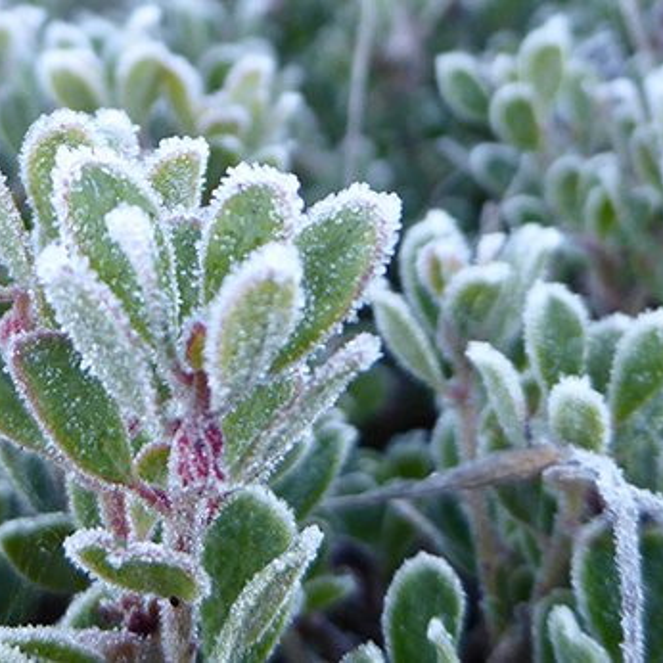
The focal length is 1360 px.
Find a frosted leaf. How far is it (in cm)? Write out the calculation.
Location: (100, 330)
Edge pixels: (48, 248), (154, 418)
Size in the image = √((154 − 48)² + (418 − 248)²) = 200 px
True size ≈ 1.8 cm
Distance = focal length × true size ÷ size in the image = 1360 × 1.8 ÷ 200 = 12.2 cm
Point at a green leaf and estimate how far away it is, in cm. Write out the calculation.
Location: (340, 261)
Edge pixels: (286, 365), (368, 188)
Size in the image = √((368 − 286)² + (365 − 188)²) = 195 px
True size ≈ 1.9 cm
Distance = focal length × true size ÷ size in the image = 1360 × 1.9 ÷ 195 = 13.3 cm
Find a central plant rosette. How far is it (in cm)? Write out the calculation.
Location: (161, 324)
Edge pixels: (112, 112), (200, 593)
Size in the image = √((200 − 112)² + (593 − 112)²) = 489 px
True size ≈ 4.7 cm
Distance = focal length × true size ÷ size in the image = 1360 × 4.7 ÷ 489 = 13.1 cm
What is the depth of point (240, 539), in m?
0.154
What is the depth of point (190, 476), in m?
0.129
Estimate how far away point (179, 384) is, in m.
0.128
